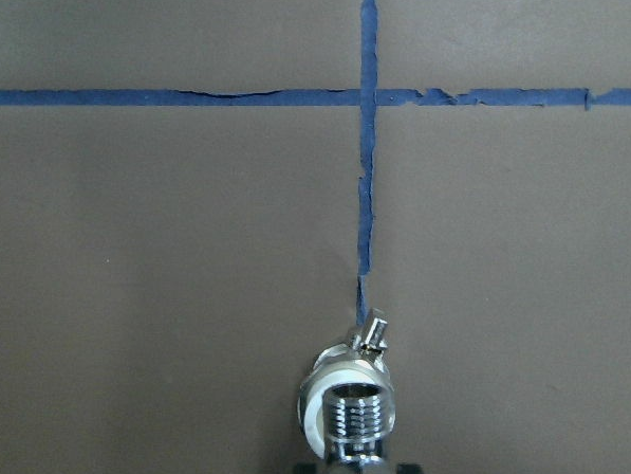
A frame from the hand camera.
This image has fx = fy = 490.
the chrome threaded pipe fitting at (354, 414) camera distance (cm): 21.5
